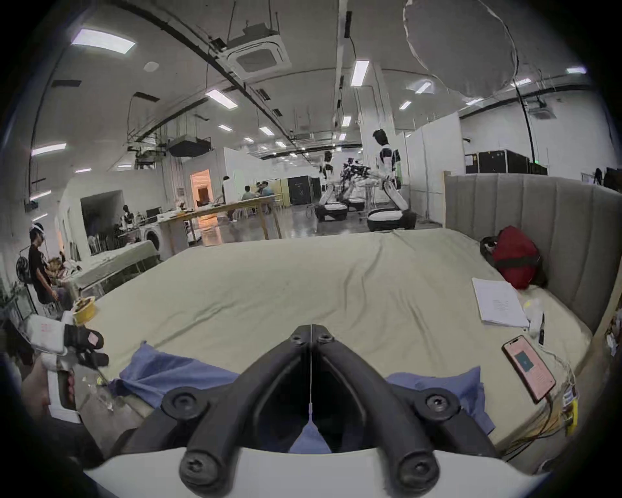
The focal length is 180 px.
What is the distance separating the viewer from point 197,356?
309 millimetres

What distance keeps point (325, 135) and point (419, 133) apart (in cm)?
653.9

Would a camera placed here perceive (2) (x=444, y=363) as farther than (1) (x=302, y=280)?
No

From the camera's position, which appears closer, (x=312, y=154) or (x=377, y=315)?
(x=377, y=315)

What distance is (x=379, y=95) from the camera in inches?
171.06

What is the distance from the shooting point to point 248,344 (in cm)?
35.3

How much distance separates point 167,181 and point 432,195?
908.0 centimetres

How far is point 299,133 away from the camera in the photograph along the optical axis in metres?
8.223

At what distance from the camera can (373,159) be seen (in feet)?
17.003

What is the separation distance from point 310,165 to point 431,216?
21.669ft

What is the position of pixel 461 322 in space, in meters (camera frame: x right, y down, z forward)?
(0.344, 0.168, 0.306)

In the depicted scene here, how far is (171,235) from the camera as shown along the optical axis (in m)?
2.308

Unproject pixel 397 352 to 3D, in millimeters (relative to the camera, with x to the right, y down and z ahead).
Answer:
(165, 195, 289)

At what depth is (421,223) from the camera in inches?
115.56

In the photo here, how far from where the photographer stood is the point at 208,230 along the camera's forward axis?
5643 mm

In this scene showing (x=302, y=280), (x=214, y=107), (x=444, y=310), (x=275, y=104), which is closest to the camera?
(x=444, y=310)

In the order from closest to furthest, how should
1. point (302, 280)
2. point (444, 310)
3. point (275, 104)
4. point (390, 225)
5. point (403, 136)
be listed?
point (444, 310) < point (302, 280) < point (390, 225) < point (403, 136) < point (275, 104)

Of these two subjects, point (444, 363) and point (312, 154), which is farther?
point (312, 154)

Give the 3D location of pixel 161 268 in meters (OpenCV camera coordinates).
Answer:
(-0.993, 0.125, 0.950)

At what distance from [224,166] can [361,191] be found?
5.289m

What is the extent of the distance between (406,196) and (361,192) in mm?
1484

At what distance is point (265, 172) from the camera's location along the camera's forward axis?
27.069 ft

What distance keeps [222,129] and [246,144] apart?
5.490 feet
